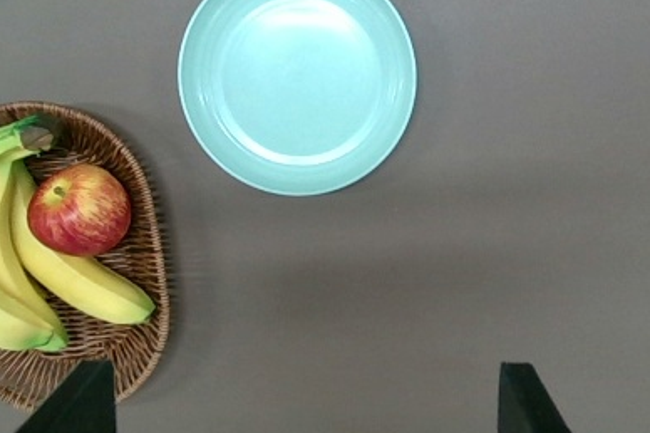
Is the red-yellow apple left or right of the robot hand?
Left, no doubt.
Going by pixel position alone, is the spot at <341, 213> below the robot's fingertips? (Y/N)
N.
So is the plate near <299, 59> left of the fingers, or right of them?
Looks like left.
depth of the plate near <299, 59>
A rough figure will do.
That's 554 millimetres.
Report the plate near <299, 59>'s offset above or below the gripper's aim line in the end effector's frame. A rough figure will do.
87 millimetres up relative to the gripper axis.
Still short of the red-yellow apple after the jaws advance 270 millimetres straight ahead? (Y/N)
Y
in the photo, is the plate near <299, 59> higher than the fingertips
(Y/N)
Y.
